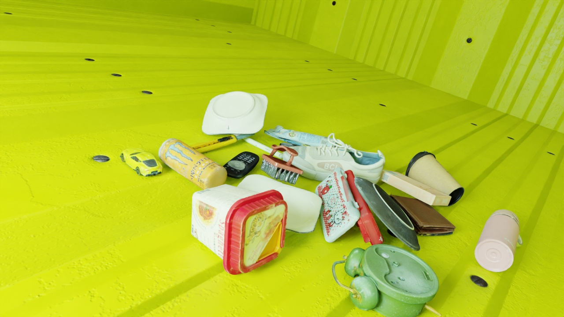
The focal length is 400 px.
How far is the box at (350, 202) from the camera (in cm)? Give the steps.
Opposite edges: (338, 167), (371, 244)
Actual size across the view ≈ 16.3 cm
Size in pixels = √((371 - 338)² + (244 - 167)²) = 84 px
Depth = focal length × actual size / size in pixels = 400 × 16.3 / 84 = 77.6 cm
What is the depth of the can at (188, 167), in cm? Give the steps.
Opposite edges: (161, 145), (223, 183)
Actual size across the view ≈ 14.6 cm
Size in pixels = √((223 - 161)² + (183 - 145)²) = 73 px
Depth = focal length × actual size / size in pixels = 400 × 14.6 / 73 = 80.0 cm
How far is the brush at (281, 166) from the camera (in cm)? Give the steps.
Opposite edges: (261, 169), (302, 170)
Actual size across the view ≈ 8.6 cm
Size in pixels = √((302 - 261)² + (170 - 169)²) = 41 px
Depth = focal length × actual size / size in pixels = 400 × 8.6 / 41 = 83.9 cm
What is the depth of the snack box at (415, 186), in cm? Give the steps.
Opposite edges: (382, 174), (448, 204)
Actual size across the view ≈ 17.6 cm
Size in pixels = √((448 - 382)² + (204 - 174)²) = 72 px
Depth = focal length × actual size / size in pixels = 400 × 17.6 / 72 = 97.8 cm
